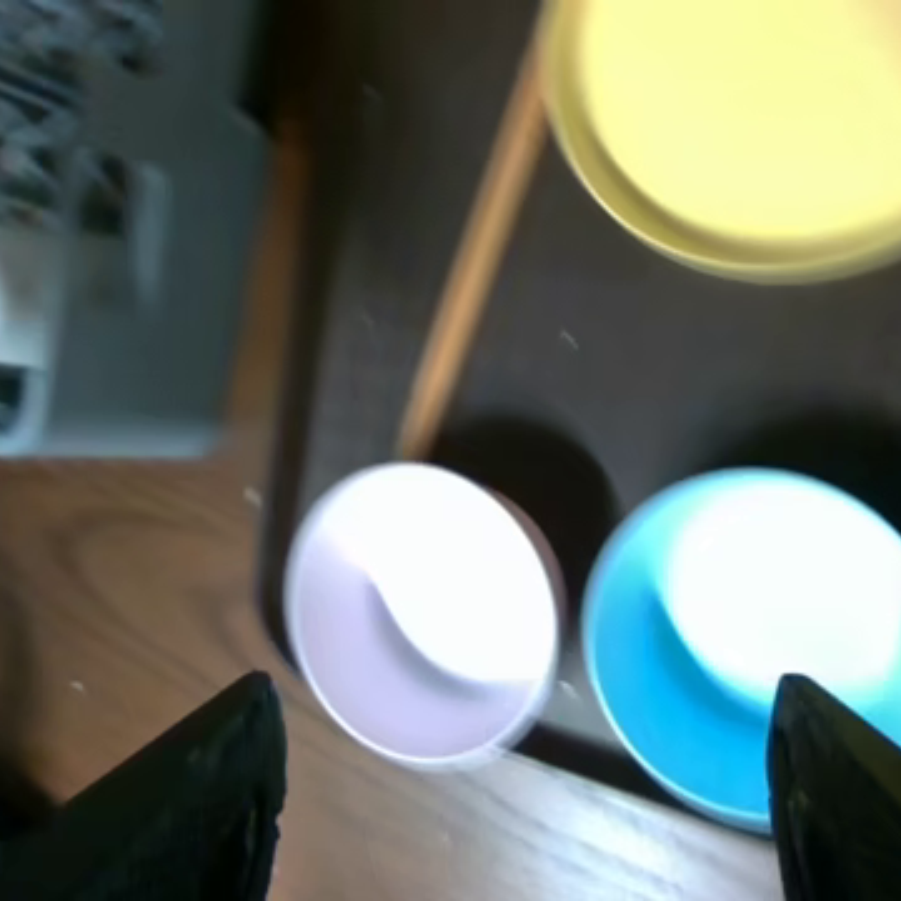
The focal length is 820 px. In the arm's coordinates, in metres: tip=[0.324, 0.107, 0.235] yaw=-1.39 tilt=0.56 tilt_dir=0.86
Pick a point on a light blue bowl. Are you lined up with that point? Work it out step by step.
Light blue bowl: at (692, 729)
Going straight down, the gripper lands at: (744, 538)
Error right in the picture ≈ -0.019 m
Error up in the picture ≈ -0.074 m
Picture right, in the arm's axes = (cos(yaw), sin(yaw)) = (cos(-1.39), sin(-1.39)) = (0.180, -0.984)
Picture up, in the arm's axes = (-sin(yaw), cos(yaw)) = (0.984, 0.180)
Move = error right × picture right + error up × picture up = -0.019 × (0.180, -0.984) + (-0.074) × (0.984, 0.180) = (-0.076, 0.005) m
New position = tip + move = (0.324, 0.107) + (-0.076, 0.005) = (0.248, 0.112) m
Length of the move = √((-0.076)² + 0.005²) = 0.076 m
Lined up (within 0.02 m)? 0.076 ≥ 0.02, so no
